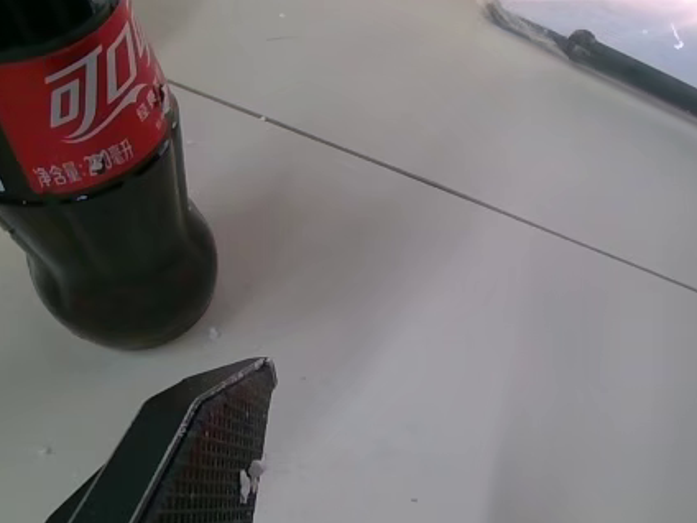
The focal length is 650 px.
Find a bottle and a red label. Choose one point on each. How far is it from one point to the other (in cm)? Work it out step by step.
Bottle: at (22, 56), depth ~ 12.8 cm
Red label: at (84, 107), depth ~ 14.2 cm
Gap in the image plane ~ 0.8 cm
Depth gap = 14.2 - 12.8 = 1.4 cm
Total distance = sqrt(gap in the image plane**2 + depth gap**2) = sqrt(0.8**2 + 1.4**2) = 1.6 cm
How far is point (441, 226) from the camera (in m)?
0.257
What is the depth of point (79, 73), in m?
0.136
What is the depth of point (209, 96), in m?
0.271
